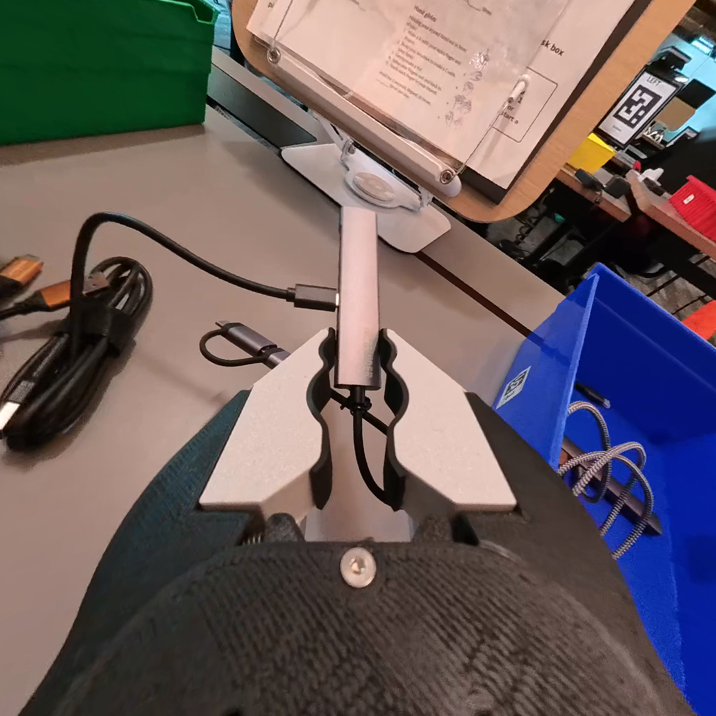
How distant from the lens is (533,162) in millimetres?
262

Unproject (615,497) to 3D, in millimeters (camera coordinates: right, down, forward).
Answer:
(216, 117, 251)

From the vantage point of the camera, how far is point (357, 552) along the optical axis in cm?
5.2

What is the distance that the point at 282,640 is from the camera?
0.042m

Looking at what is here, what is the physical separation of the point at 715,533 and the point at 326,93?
0.487 m

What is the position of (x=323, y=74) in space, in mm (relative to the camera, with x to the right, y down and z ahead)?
(-31, -256, 271)

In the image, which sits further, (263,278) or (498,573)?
(263,278)

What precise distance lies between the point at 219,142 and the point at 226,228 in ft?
0.531

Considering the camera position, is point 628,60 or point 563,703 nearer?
point 563,703

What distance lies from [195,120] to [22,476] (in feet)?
1.311

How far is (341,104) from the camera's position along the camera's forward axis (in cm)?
26.6

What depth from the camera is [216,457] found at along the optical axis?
0.072m

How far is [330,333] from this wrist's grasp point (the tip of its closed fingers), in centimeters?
3.0

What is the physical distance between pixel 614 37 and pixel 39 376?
43.7 centimetres

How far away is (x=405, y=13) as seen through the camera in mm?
252

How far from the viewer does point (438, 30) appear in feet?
0.823

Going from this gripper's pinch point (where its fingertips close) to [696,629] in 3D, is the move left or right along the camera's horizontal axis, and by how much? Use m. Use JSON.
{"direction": "right", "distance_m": 0.231}

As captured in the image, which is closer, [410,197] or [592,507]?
[592,507]

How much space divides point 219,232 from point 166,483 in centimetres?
26.3

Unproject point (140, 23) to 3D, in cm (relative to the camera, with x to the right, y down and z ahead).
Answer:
(-18.2, -27.9, 25.1)

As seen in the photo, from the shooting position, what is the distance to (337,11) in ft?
0.854

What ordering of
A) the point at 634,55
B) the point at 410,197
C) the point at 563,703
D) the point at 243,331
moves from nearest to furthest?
the point at 563,703 → the point at 243,331 → the point at 634,55 → the point at 410,197

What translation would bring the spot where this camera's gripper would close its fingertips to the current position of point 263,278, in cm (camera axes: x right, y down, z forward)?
(-8.2, -5.5, 10.8)

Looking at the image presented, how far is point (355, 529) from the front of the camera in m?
0.176

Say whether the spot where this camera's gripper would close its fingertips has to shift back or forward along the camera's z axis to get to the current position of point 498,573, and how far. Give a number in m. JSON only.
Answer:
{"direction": "back", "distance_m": 0.104}

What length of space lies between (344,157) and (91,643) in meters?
0.517

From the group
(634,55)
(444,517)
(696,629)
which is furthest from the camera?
(634,55)
